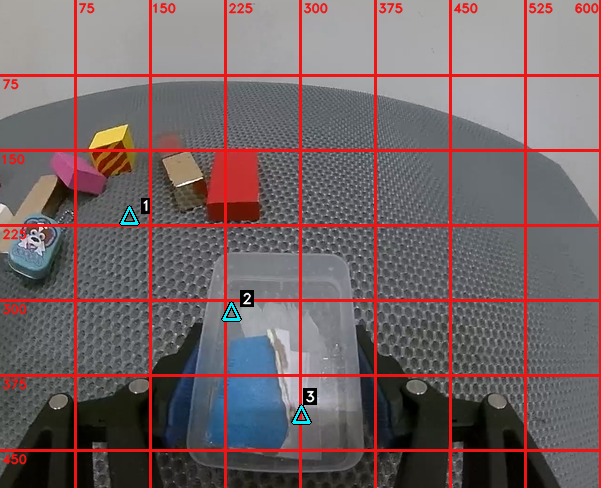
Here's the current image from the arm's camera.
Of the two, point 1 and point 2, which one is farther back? point 1
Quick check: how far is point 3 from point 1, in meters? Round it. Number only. 0.20
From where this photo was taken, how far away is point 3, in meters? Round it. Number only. 0.08
